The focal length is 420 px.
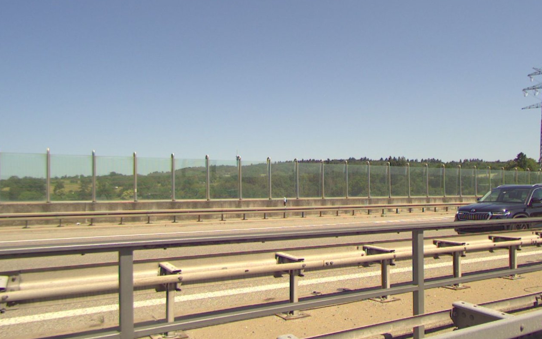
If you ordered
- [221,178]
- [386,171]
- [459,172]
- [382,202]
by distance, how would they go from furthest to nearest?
[221,178] → [459,172] → [386,171] → [382,202]

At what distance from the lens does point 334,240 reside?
12.1 meters

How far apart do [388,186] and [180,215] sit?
15699mm

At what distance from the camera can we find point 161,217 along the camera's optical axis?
22647 millimetres

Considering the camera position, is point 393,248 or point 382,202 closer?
point 393,248

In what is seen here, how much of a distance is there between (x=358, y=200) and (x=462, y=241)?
24.0 m

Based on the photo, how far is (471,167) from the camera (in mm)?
35831

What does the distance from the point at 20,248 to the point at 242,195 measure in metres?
14.8

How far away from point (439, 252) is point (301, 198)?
21.0m

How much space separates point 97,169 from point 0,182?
4.09 meters

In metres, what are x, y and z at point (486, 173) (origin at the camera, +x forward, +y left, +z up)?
(36.52, -19.03, -0.36)

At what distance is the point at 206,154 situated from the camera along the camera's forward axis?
24446 mm

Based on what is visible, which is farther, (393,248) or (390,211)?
(390,211)

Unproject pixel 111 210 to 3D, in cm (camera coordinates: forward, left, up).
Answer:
(2083, 773, -192)

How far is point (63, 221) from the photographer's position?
20540mm

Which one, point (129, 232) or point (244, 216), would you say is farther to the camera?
point (244, 216)

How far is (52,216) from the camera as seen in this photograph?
20613 mm

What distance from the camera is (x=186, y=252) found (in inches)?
403

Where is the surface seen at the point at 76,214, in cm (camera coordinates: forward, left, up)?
(2007, 905, -204)

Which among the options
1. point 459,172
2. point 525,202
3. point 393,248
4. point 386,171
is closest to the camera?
point 393,248

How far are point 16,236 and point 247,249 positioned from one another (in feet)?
30.3

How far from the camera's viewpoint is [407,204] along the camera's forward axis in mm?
30115

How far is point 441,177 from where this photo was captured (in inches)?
1330
